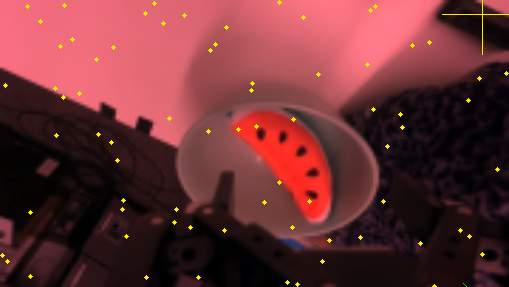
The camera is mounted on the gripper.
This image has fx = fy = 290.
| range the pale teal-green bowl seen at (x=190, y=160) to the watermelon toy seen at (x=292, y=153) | 9.1 cm |
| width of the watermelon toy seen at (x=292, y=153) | 5.1 cm |
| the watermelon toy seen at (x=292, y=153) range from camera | 26.4 cm |
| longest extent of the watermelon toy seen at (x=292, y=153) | 11.0 cm |
